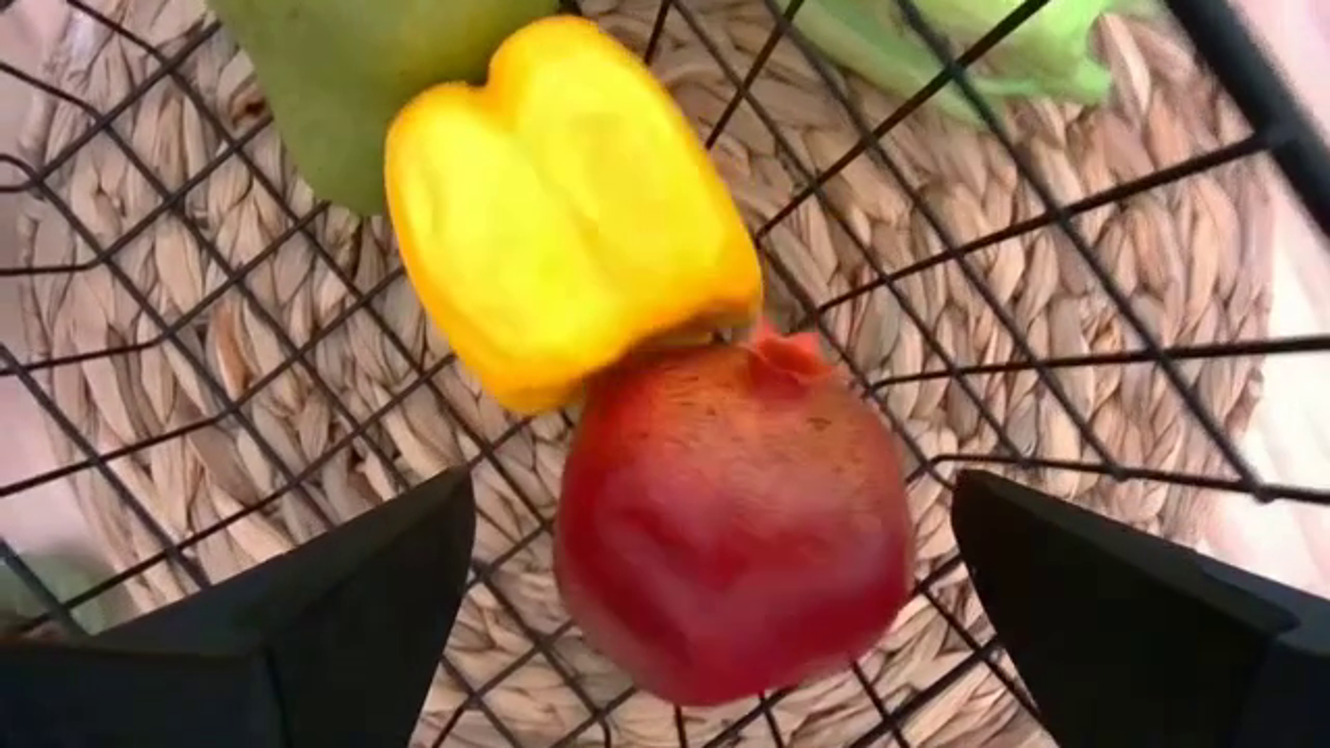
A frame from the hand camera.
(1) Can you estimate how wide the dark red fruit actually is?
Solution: 6.5 centimetres
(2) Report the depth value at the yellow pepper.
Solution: 11.7 centimetres
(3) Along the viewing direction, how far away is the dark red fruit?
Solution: 11.1 centimetres
